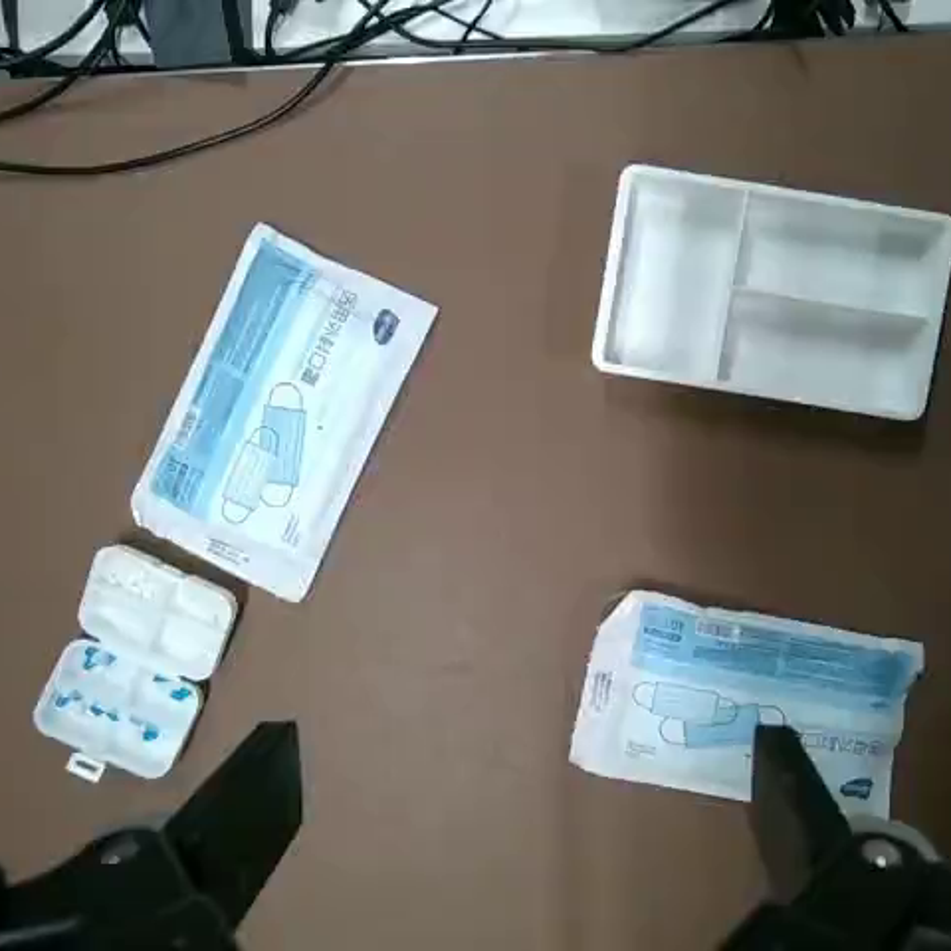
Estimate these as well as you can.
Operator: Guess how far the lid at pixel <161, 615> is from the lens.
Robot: ~57.3 cm
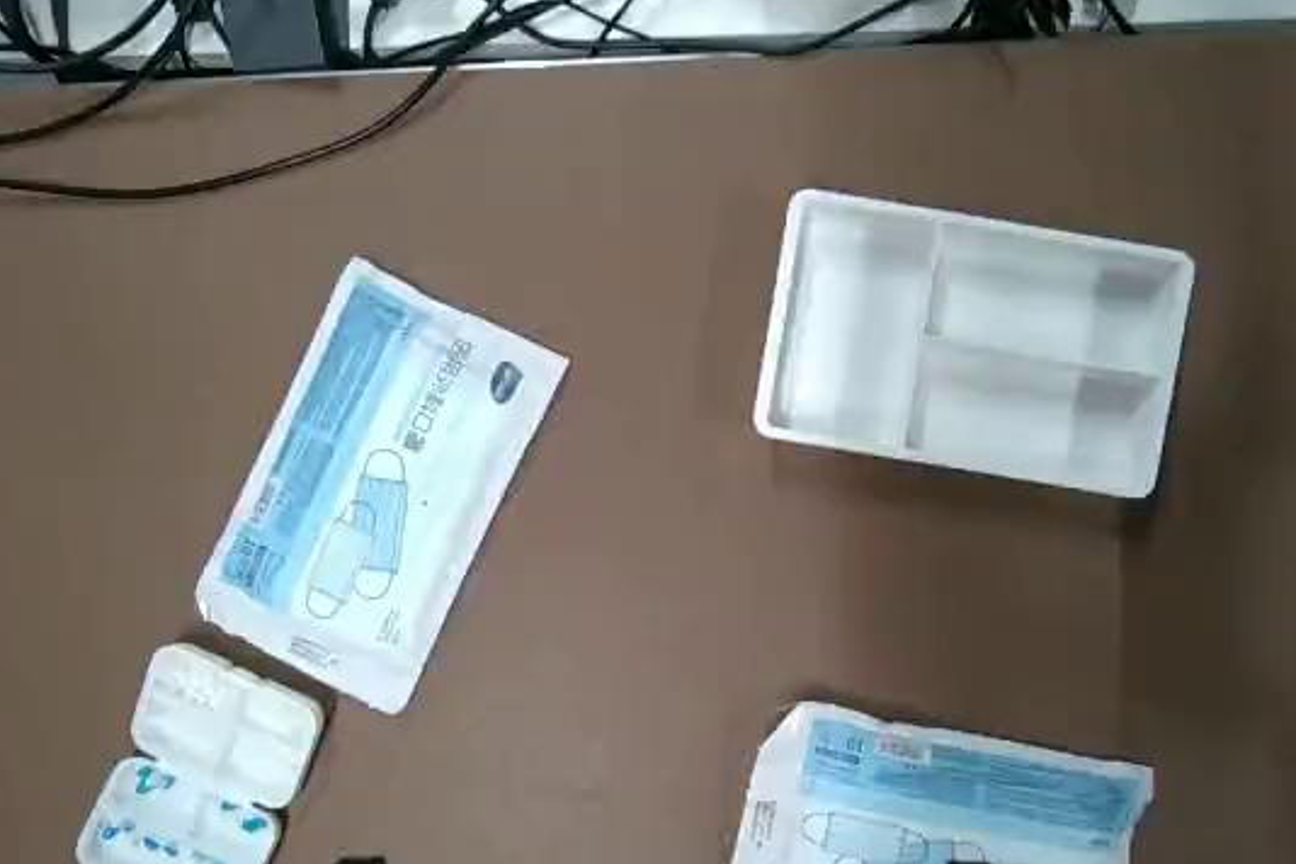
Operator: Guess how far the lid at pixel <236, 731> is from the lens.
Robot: ~58.1 cm
